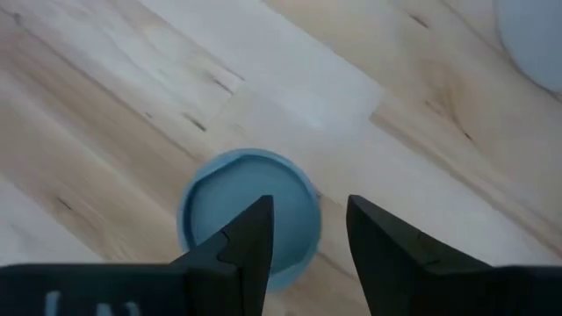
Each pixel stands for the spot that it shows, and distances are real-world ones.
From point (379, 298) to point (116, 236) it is 15.3 centimeters.
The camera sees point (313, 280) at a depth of 15.7 centimeters.
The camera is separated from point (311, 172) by 16.2 centimeters.
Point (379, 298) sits 7.8 centimeters from the camera.
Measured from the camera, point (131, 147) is 16.9 centimeters away.
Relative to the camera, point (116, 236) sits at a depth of 16.5 centimeters.
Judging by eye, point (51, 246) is 16.7 centimeters from the camera.
